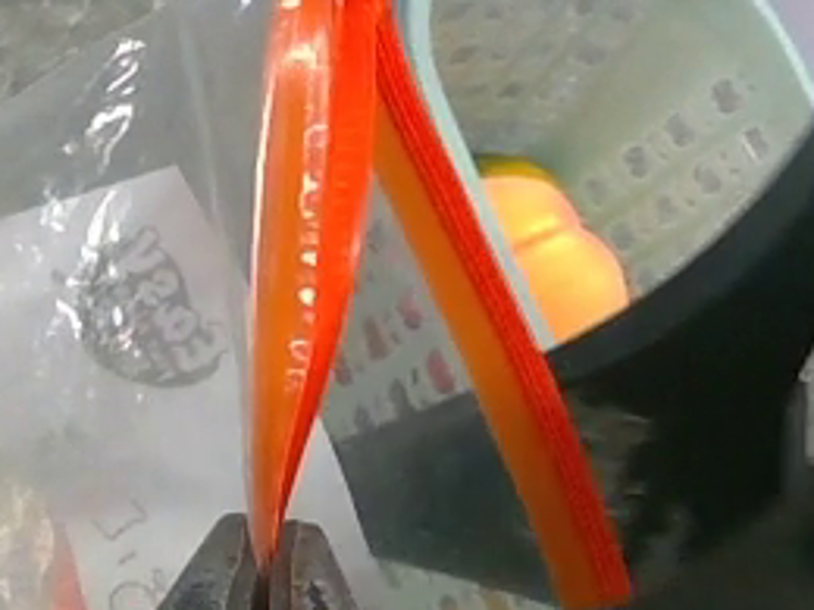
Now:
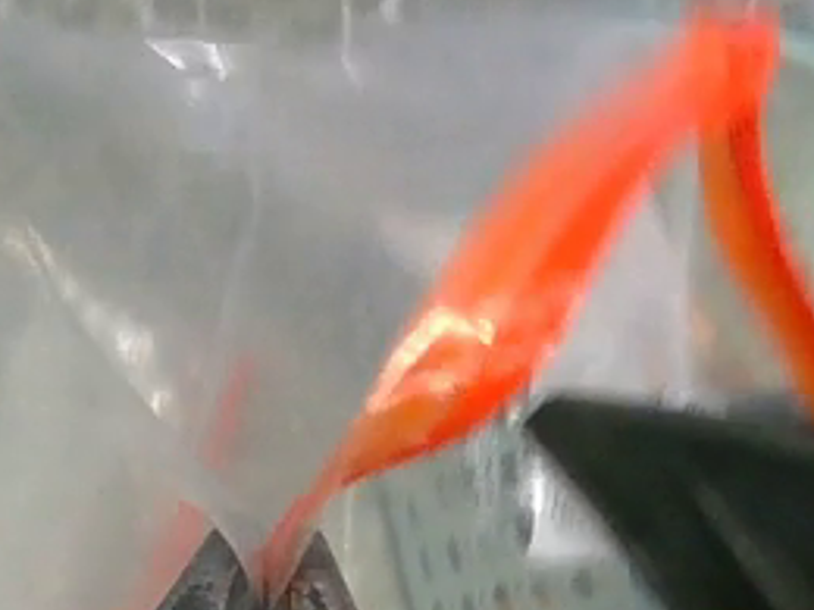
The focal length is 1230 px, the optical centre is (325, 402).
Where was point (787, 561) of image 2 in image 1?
moved
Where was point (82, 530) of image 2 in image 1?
out of view
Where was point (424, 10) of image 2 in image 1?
out of view
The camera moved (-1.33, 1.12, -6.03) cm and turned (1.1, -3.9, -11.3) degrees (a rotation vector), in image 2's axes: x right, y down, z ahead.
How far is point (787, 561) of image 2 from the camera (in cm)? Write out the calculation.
Same point in image 1: it moved, so can't triangulate
Depth ≈ 25.3 cm
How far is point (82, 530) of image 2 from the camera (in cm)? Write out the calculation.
Same point in image 1: out of view, so can't triangulate
Depth ≈ 45.0 cm
